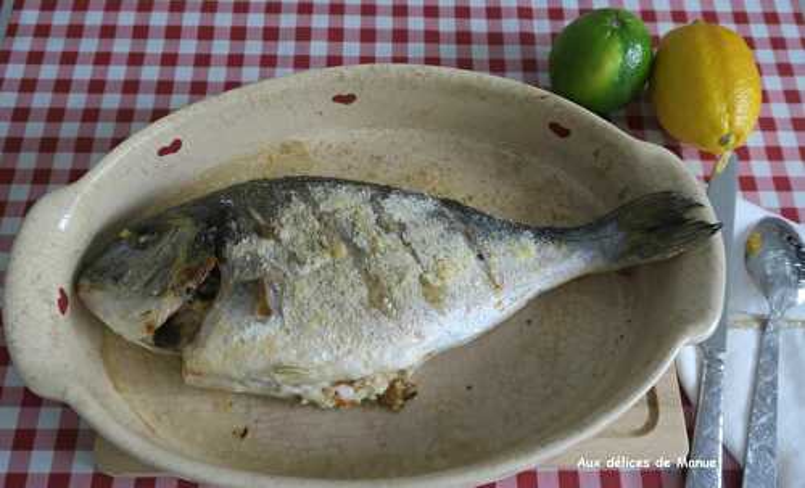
### Which of these two is further from the camera: the sea bream at [348, 279], the green lime at [601, 60]?
the green lime

### Which of these two is further from the camera: pixel [153, 303], pixel [746, 157]?
pixel [746, 157]

### Which of these two is further from the camera: pixel [24, 279], the yellow lemon at [705, 87]?
the yellow lemon at [705, 87]

### What's the distance between the sea bream at [348, 279] and the yellow lemon at [705, 87]? Roughly is fine.
254 millimeters

### camera to pixel [99, 231] distance pls
Roughly is fine.
633 millimeters

### how far is it pixel [746, 157] to the green lime at [601, 60]
Roughly is fine.
128 millimeters

